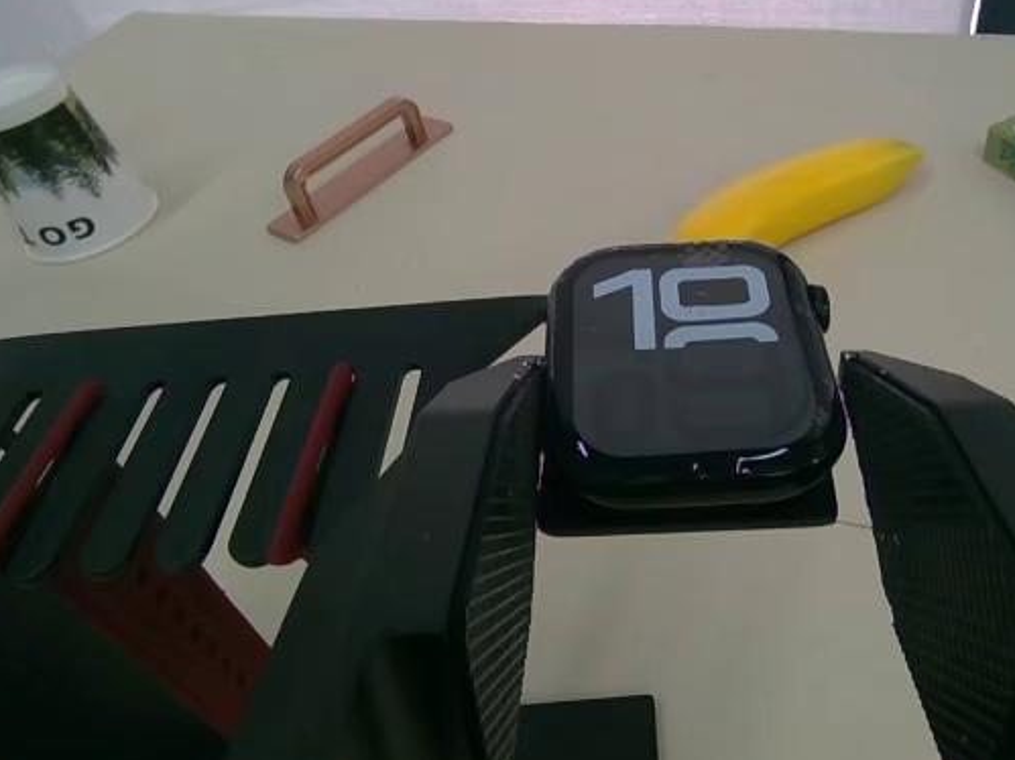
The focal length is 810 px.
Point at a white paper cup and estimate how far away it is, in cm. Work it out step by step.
Pixel: (35, 143)
Edge pixels: (1, 72), (105, 248)
Apparent span = sqrt((105 - 1)**2 + (248 - 72)**2) = 204 px
Real span ~ 10.9 cm
Distance from the camera = focal length * real span / apparent span = 810 * 10.9 / 204 = 43.3 cm
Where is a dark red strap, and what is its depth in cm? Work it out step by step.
Pixel: (289, 535)
Edge pixels: (282, 563), (348, 366)
Apparent span = sqrt((348 - 282)**2 + (563 - 366)**2) = 208 px
Real span ~ 2.9 cm
Distance from the camera = focal length * real span / apparent span = 810 * 2.9 / 208 = 11.3 cm
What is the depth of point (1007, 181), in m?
0.432
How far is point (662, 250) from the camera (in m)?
0.116
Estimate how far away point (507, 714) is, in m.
0.071
